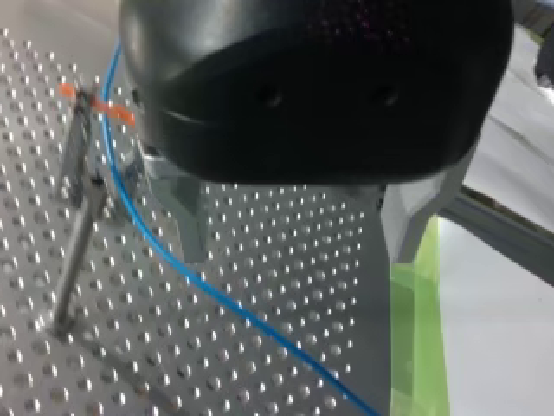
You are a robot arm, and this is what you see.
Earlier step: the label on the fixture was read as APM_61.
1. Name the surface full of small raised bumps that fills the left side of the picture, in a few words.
A dimpled grey metal surface
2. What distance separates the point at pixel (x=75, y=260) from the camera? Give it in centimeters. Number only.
25.6
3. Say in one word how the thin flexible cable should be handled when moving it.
Gently
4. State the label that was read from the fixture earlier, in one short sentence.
The fixture's label was read as APM_61.
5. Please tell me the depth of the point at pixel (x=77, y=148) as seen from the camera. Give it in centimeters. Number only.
20.4
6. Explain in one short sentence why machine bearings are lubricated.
Lubrication reduces friction and wear between the moving parts.
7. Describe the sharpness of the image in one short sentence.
The image is somewhat soft and blurry.
